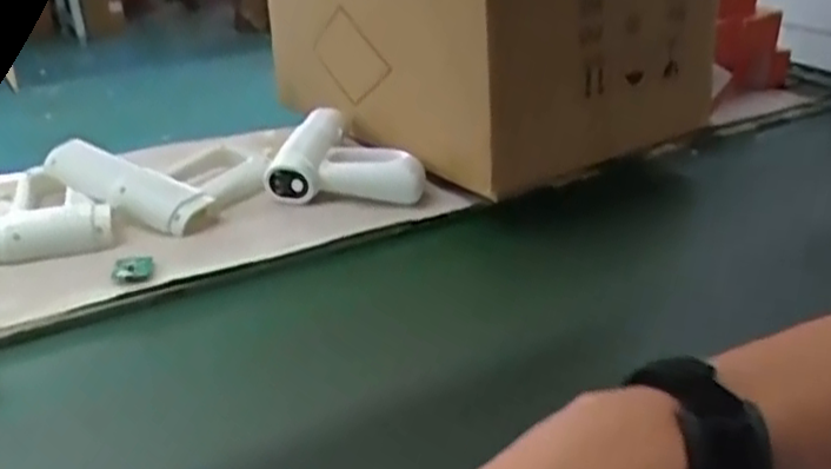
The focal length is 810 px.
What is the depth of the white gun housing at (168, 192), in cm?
93.3
